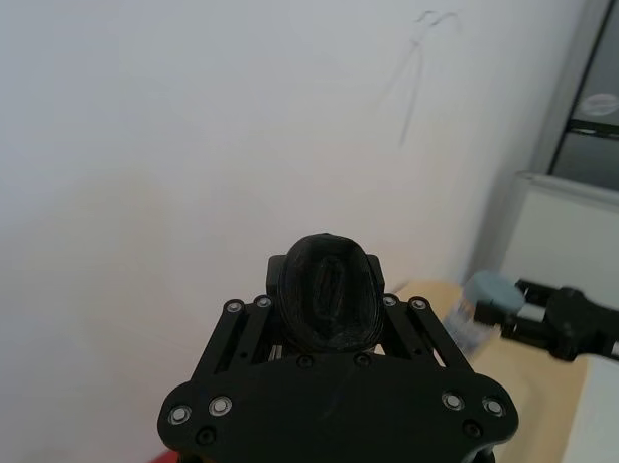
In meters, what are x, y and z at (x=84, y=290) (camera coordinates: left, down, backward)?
(0.134, 0.035, -0.235)

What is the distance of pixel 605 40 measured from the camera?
0.856m

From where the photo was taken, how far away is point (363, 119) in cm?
39.3

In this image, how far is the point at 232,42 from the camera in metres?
0.257

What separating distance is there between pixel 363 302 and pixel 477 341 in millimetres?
239

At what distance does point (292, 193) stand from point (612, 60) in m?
0.901

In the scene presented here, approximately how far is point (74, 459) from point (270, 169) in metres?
0.253

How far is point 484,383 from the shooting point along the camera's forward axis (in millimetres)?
105

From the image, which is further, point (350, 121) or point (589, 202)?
point (589, 202)

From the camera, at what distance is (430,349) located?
0.137 meters

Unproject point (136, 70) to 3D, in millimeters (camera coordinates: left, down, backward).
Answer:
(95, -89, -219)

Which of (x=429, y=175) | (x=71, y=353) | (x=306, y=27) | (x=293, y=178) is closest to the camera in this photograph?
(x=71, y=353)

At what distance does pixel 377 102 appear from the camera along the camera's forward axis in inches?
15.79

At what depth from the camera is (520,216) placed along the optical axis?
76.5 cm

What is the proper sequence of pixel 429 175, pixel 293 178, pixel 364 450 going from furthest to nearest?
pixel 429 175
pixel 293 178
pixel 364 450

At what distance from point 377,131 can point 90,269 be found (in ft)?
0.994

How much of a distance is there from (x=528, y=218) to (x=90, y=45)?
77.6 centimetres

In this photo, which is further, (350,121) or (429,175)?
(429,175)

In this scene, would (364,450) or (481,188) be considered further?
(481,188)

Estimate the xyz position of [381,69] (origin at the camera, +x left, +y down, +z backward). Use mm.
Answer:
(-71, -158, -388)

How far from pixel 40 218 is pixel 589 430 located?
0.666 meters

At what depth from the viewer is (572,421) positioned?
390mm

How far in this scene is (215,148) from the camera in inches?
10.83
